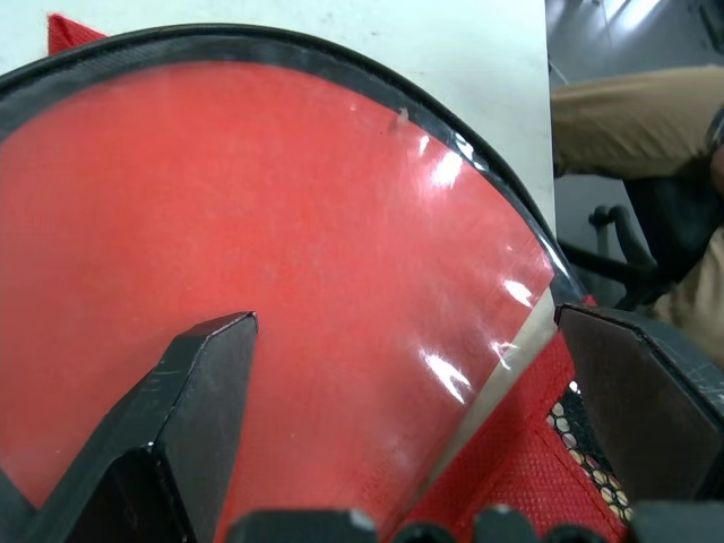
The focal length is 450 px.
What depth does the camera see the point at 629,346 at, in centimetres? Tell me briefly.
Approximately 7.8cm.
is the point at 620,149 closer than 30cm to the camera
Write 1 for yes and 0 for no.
0
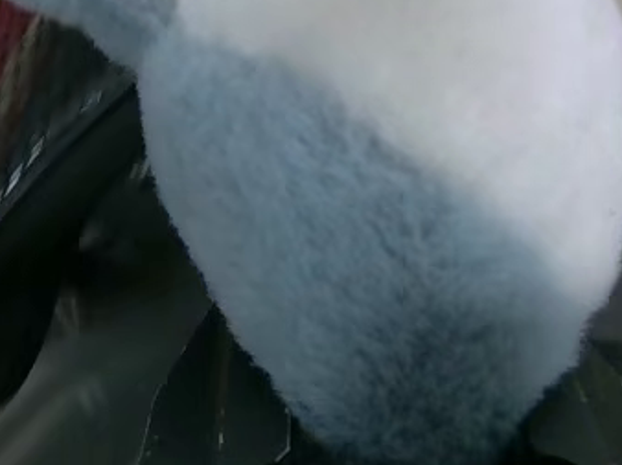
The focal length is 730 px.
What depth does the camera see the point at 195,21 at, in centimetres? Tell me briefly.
Approximately 6.3cm.
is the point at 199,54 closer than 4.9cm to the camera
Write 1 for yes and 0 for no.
0
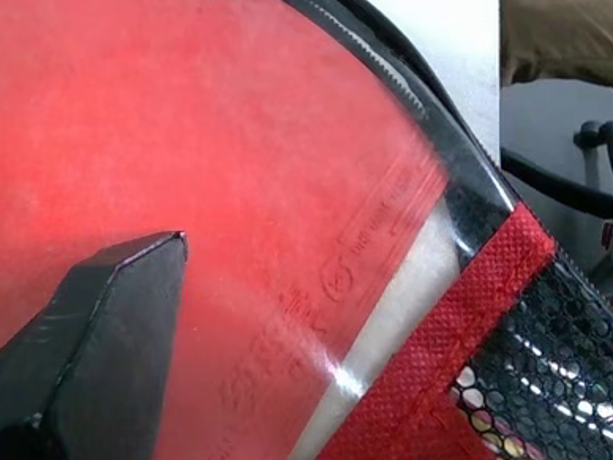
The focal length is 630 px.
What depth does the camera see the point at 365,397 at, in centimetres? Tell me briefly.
Approximately 11.3cm.
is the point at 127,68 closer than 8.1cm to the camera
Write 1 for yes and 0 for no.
0
